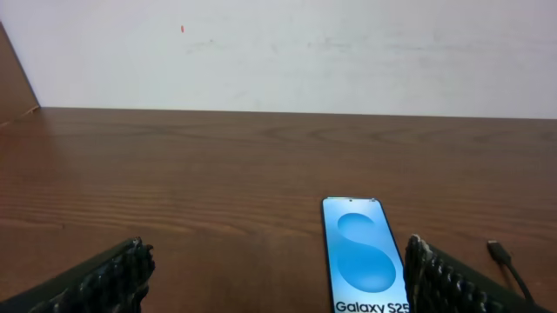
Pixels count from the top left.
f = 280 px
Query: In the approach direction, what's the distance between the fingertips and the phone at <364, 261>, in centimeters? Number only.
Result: 13.6
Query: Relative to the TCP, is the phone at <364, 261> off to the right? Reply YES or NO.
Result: YES.
